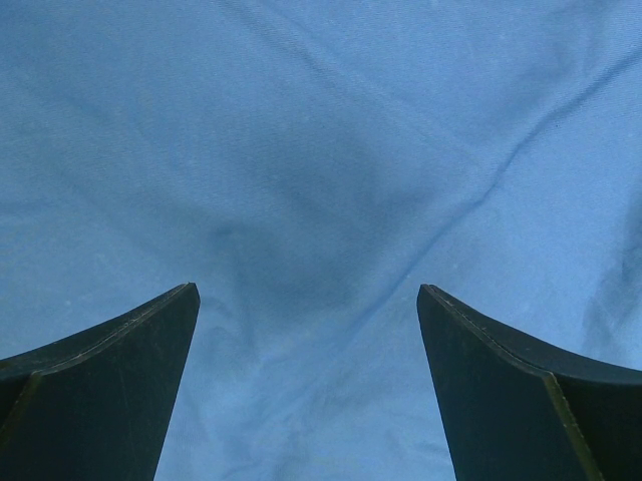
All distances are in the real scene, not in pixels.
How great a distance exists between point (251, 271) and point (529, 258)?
0.149 m

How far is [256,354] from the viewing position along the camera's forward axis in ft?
0.725

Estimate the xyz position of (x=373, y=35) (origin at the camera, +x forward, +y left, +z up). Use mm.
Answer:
(184, -24, 99)

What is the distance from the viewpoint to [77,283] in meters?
0.213

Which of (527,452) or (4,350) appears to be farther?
(4,350)

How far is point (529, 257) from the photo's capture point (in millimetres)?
208

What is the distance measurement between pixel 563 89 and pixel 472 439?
6.83 inches

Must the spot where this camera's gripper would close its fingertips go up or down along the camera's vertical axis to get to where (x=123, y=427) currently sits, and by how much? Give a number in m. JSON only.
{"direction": "down", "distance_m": 0.026}

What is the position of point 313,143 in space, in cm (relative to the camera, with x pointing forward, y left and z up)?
(19.6, 0.5, 5.1)

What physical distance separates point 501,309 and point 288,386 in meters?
0.127

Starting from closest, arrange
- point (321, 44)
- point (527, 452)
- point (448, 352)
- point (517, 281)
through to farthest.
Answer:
point (527, 452) < point (448, 352) < point (321, 44) < point (517, 281)

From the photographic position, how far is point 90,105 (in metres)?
0.191

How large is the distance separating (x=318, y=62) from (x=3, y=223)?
18.4 cm

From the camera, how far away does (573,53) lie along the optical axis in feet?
0.606

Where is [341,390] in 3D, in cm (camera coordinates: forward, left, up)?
(22.6, -1.0, -8.4)

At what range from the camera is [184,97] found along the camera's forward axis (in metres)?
0.190

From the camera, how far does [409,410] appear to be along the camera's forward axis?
0.229 metres

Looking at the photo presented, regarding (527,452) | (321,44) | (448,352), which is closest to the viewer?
(527,452)

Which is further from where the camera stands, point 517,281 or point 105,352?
point 517,281

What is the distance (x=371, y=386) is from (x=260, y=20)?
20.0 centimetres

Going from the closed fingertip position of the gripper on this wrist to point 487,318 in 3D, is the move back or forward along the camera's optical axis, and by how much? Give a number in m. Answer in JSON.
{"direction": "back", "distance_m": 0.042}

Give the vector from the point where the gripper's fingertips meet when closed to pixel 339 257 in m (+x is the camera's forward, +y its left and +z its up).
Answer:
(0.059, -0.015, 0.013)

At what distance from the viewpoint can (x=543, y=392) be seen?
2.59 inches

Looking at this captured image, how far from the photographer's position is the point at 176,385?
0.423 ft

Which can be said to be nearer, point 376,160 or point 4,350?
point 376,160

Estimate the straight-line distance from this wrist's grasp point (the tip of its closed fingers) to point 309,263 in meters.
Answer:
0.061

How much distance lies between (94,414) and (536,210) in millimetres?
207
